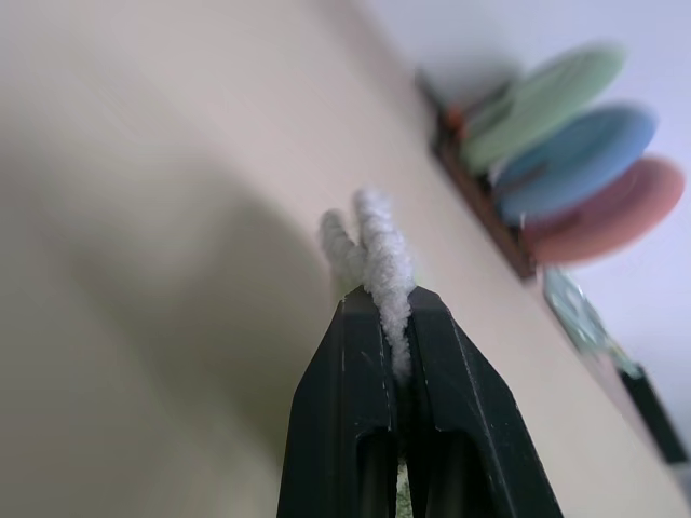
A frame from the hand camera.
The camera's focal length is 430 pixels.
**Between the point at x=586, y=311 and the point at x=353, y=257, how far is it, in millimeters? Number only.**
752

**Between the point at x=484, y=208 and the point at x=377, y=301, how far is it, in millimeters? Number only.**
449

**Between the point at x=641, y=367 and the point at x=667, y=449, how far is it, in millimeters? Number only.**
148

